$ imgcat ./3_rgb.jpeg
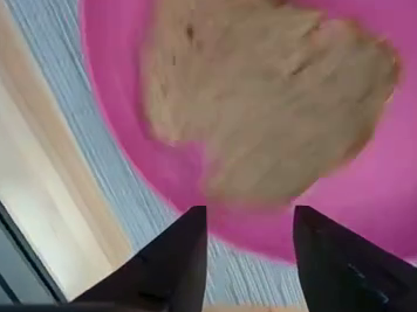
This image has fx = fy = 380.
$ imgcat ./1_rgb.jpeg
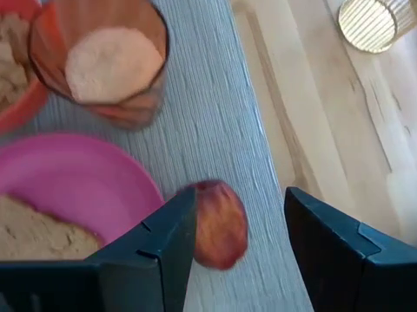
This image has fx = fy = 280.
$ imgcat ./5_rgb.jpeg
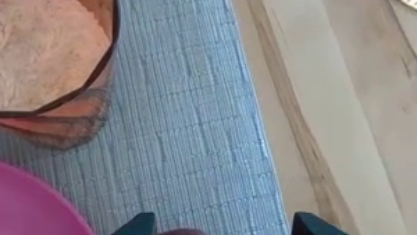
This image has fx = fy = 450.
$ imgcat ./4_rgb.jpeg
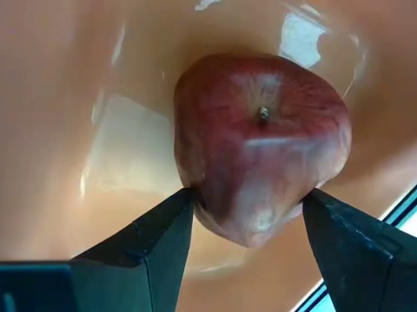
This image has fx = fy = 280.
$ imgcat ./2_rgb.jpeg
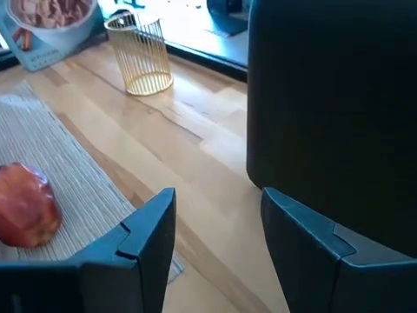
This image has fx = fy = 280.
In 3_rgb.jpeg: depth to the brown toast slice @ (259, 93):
171 millimetres.
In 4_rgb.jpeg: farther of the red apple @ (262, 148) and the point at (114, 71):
The point at (114, 71).
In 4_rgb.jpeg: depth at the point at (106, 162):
140 millimetres.
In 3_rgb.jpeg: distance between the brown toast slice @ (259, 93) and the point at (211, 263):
134 millimetres.
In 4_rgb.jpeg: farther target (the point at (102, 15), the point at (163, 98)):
The point at (163, 98).
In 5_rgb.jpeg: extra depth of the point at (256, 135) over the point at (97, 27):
85 millimetres.
